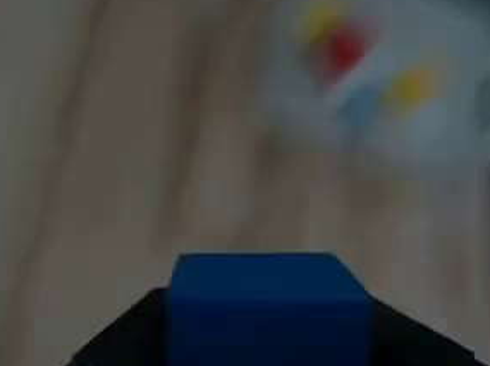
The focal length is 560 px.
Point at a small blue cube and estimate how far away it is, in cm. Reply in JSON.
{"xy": [270, 310], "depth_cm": 8.5}
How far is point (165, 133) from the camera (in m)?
0.39
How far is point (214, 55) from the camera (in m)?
0.42
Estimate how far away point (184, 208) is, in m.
0.38
